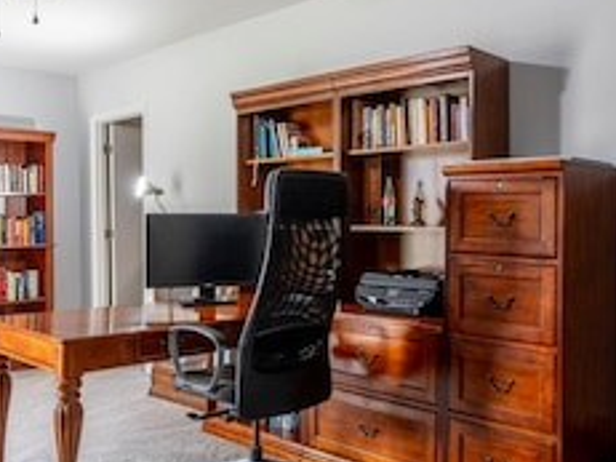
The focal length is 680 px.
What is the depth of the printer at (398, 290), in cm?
305.4
